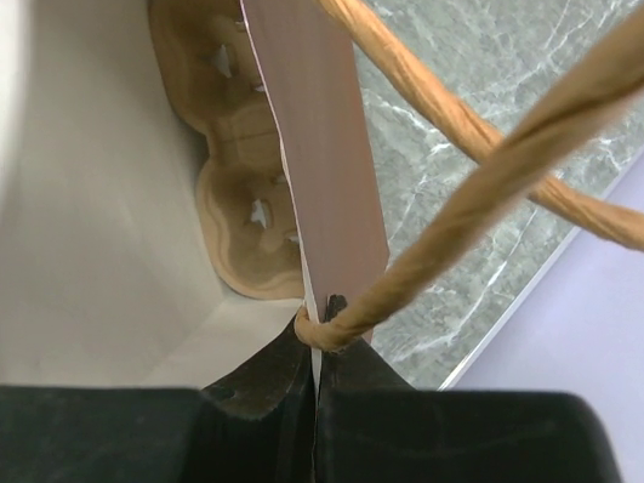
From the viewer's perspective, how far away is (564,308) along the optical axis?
1.618ft

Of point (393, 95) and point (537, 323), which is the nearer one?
point (393, 95)

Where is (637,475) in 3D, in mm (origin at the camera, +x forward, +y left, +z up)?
(349, -241, -178)

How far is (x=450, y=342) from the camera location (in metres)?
0.463

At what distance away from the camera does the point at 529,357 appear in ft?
1.589

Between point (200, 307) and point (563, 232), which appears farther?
point (563, 232)

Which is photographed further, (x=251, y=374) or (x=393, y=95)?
(x=393, y=95)

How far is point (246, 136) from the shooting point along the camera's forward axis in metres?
0.286

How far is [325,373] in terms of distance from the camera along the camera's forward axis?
0.086 m

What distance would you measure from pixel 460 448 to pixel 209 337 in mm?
274

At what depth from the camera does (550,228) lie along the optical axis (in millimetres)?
484

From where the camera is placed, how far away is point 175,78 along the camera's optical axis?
0.921 feet

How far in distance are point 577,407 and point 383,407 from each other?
1.4 cm

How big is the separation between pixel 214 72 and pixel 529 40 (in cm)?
31.0

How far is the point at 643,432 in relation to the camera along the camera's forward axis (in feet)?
1.198

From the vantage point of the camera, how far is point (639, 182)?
20.86 inches

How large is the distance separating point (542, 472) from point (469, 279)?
448mm

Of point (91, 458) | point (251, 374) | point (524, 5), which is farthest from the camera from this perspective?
point (524, 5)

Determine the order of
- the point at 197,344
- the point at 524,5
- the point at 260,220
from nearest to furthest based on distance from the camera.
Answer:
1. the point at 197,344
2. the point at 260,220
3. the point at 524,5

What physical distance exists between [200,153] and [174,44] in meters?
0.065

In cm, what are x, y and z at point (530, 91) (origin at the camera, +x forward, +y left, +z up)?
(44.5, -19.9, 14.3)

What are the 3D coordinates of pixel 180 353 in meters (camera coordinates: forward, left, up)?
(0.279, 0.082, -0.065)

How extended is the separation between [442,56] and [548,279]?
0.868ft
